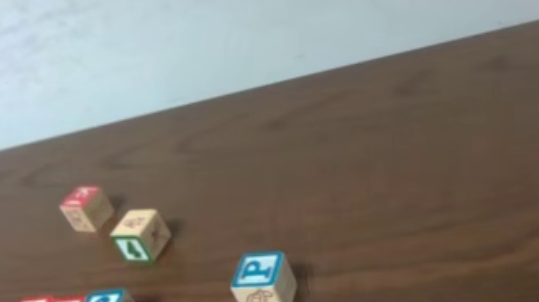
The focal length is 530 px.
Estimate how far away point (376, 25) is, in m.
0.614
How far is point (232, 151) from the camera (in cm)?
53.2
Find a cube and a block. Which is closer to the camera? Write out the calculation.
Cube: pixel (139, 234), depth ≈ 40.5 cm
Block: pixel (263, 286), depth ≈ 32.0 cm
Compare the depths: 32.0 < 40.5
Closer to the camera: block
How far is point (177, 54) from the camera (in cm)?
66.1
